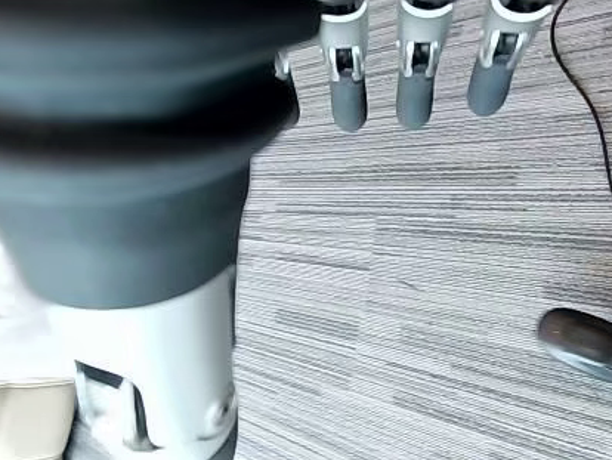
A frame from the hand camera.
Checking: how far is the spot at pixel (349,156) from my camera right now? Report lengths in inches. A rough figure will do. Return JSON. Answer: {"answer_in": 36}
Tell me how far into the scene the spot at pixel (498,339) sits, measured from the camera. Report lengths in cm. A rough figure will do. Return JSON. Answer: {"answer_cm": 68}
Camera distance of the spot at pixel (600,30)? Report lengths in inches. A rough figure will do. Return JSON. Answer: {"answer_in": 26}
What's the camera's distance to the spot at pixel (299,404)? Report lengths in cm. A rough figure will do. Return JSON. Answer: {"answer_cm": 88}
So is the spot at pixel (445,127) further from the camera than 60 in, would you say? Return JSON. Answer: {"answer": false}
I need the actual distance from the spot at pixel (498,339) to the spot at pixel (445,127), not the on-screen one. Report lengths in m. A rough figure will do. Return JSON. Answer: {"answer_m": 0.36}
